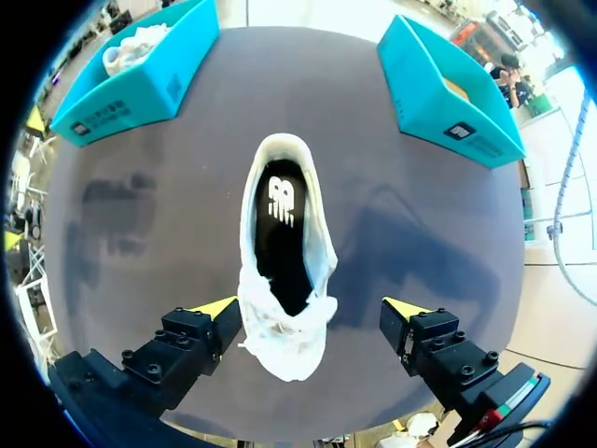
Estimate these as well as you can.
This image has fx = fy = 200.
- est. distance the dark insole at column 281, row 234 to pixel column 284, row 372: 170 millimetres
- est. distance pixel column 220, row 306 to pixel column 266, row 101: 312 millimetres
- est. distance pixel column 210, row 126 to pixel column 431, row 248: 426 millimetres
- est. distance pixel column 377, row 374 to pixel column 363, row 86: 547 millimetres
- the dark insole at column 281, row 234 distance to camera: 227 millimetres
